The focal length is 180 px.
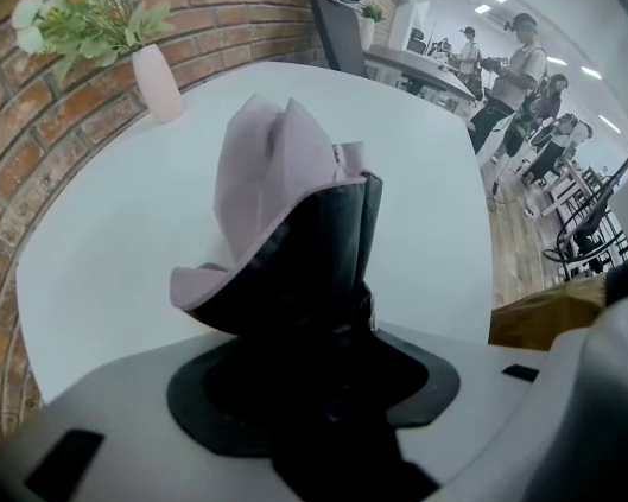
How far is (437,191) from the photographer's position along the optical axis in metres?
0.170

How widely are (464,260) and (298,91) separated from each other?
378 millimetres

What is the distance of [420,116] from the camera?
0.258 meters

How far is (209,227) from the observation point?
0.138 meters

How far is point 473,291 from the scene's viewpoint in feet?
0.405

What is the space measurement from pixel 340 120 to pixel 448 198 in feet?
0.598

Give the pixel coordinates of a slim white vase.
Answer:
(157, 83)

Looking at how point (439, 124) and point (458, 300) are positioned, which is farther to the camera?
point (439, 124)

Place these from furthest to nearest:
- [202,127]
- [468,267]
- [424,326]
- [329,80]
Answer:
[329,80] > [202,127] > [468,267] > [424,326]

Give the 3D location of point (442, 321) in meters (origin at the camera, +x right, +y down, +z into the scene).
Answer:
(0.094, 0.053, 0.113)

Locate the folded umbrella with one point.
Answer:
(277, 202)

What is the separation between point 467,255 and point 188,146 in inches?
13.61

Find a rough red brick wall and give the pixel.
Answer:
(6, 143)

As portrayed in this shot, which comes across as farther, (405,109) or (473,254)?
(405,109)

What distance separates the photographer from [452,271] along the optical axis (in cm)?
13.1

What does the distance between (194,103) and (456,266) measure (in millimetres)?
488

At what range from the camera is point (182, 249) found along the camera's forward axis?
128mm

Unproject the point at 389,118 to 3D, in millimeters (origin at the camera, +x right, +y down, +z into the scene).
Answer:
(128, -218, 239)

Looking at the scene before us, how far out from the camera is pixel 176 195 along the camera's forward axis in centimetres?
15.1

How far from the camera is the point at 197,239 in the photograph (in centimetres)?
13.3
